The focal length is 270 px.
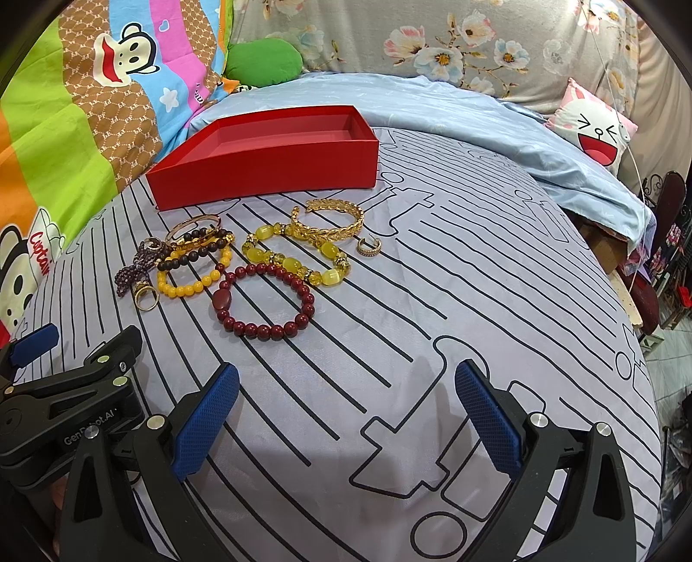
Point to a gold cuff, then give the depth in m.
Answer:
(330, 220), 0.217 m

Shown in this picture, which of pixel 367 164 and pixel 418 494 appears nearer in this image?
pixel 418 494

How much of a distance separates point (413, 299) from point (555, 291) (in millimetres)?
125

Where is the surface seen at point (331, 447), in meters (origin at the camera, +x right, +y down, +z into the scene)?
(-0.007, 0.070, 0.105)

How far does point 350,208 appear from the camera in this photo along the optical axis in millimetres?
224

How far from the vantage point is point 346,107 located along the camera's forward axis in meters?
0.37

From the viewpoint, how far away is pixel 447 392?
0.12 metres

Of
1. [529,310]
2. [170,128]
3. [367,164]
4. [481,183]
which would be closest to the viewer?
[529,310]

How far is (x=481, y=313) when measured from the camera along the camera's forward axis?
15.5cm

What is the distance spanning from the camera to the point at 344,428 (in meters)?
0.11

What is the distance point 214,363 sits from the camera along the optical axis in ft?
0.43

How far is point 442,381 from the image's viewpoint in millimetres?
127

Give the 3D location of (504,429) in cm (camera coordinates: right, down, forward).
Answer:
(4.9, 4.3, 6.5)

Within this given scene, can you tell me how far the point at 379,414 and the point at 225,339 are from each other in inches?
3.70

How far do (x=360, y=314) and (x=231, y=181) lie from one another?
0.18 metres

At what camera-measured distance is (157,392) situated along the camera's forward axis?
11.5 centimetres

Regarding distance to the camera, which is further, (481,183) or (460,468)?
(481,183)

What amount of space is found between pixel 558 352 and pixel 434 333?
0.09 metres
